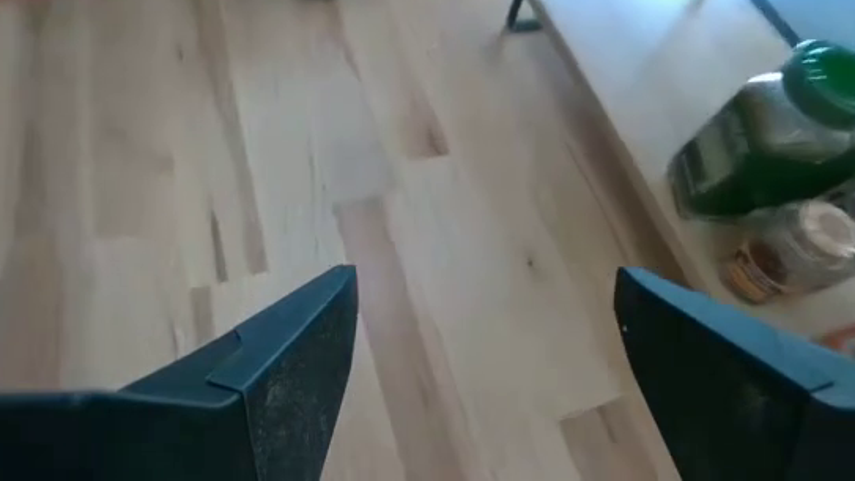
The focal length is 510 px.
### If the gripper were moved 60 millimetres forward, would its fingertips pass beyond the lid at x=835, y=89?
no

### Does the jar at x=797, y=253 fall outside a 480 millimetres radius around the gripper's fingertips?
no

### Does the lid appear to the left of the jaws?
no

